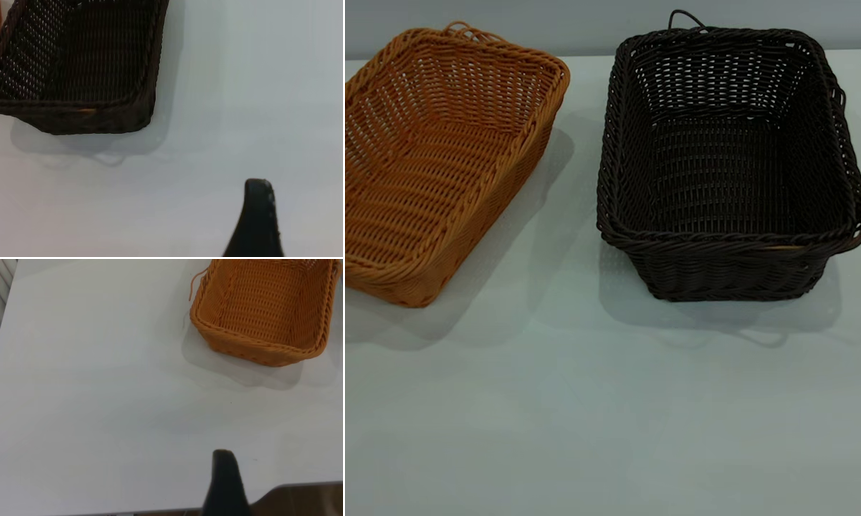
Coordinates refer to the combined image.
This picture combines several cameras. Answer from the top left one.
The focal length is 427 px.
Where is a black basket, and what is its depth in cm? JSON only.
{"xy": [82, 39], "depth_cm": 62.0}
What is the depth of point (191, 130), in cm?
53.4
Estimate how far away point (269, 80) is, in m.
0.570
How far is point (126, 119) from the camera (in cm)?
49.9
